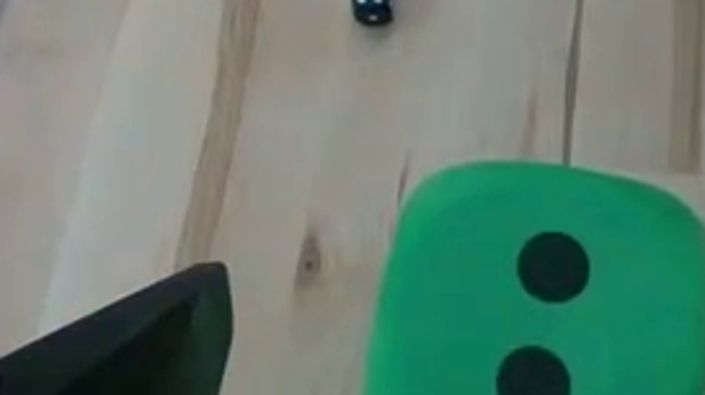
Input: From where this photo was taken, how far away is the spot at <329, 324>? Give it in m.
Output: Estimated at 0.281 metres.
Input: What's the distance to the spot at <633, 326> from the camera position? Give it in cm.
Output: It's about 18.5 centimetres away.
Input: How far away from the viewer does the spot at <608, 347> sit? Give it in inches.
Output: Roughly 7.3 inches from the viewpoint.
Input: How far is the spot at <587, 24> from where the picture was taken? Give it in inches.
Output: Depth: 11.5 inches.
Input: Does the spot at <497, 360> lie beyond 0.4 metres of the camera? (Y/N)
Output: N
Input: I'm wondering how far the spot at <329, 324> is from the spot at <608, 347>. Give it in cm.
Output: Roughly 11.6 centimetres in a straight line.
